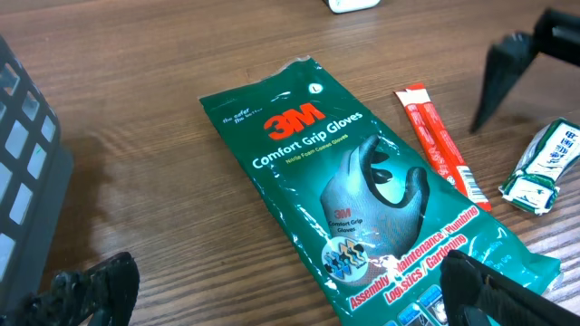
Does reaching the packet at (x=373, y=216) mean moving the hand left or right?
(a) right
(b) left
a

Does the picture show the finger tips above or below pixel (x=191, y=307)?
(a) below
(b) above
b

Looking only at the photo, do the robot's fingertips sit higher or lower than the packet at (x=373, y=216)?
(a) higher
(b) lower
b

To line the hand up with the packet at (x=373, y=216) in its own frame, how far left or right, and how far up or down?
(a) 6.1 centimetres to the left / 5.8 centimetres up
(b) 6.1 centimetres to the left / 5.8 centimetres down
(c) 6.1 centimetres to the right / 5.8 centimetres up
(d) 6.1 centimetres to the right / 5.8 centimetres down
d

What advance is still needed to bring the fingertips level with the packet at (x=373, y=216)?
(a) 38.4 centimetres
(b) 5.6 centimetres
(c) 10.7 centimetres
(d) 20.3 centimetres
c

